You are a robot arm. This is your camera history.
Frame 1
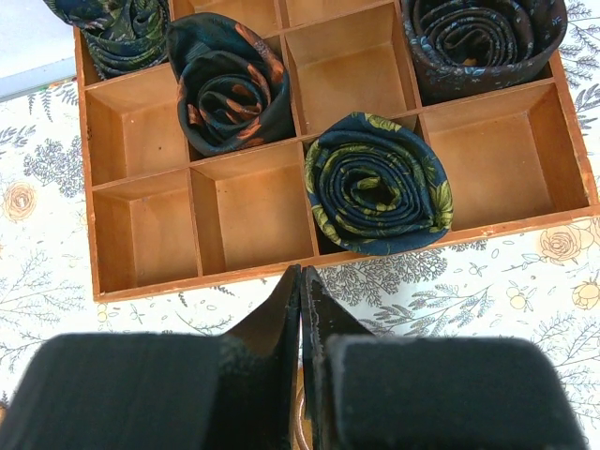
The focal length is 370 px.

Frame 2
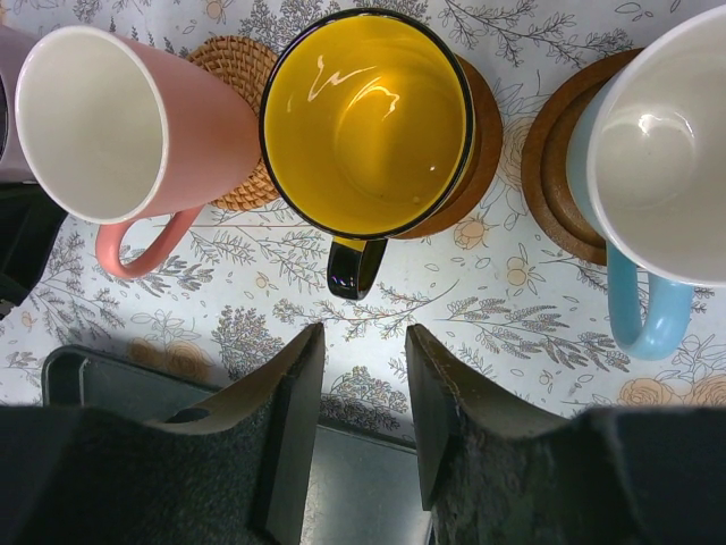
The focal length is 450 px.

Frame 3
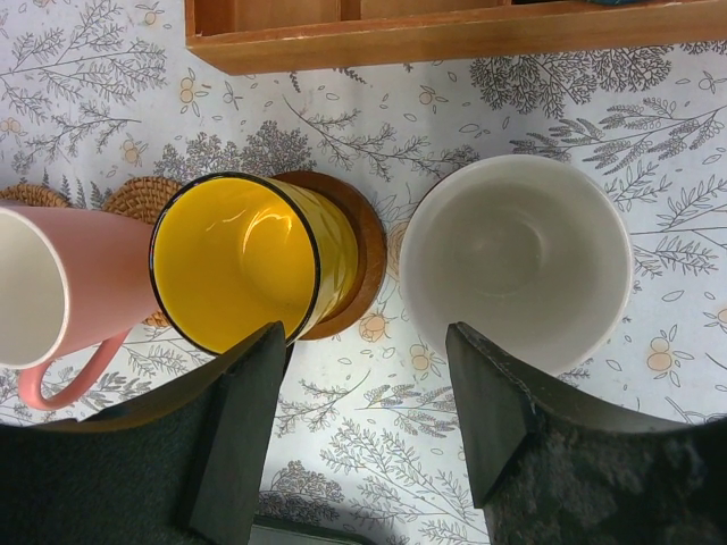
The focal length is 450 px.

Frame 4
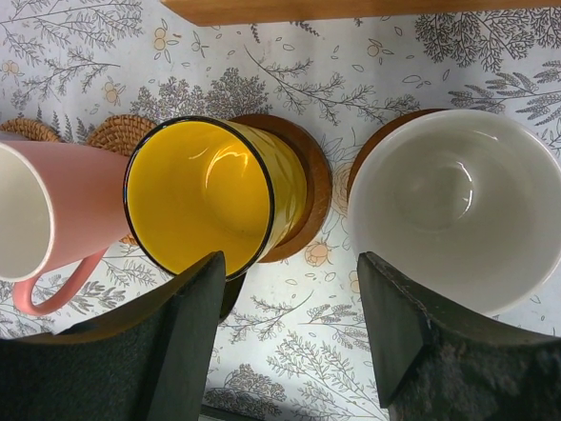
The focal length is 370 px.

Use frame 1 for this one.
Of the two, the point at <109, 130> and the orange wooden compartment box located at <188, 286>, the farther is the point at <109, 130>.
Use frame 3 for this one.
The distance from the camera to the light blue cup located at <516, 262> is 251 mm.
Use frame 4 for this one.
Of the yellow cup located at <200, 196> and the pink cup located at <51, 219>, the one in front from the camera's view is the pink cup.
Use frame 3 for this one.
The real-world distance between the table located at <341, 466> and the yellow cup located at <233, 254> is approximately 163 mm.
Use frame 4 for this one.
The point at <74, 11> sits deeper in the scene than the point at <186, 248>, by 79 mm.
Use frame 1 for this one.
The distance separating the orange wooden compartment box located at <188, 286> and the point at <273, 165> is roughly 112 mm.
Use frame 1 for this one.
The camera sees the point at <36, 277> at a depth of 338 mm.
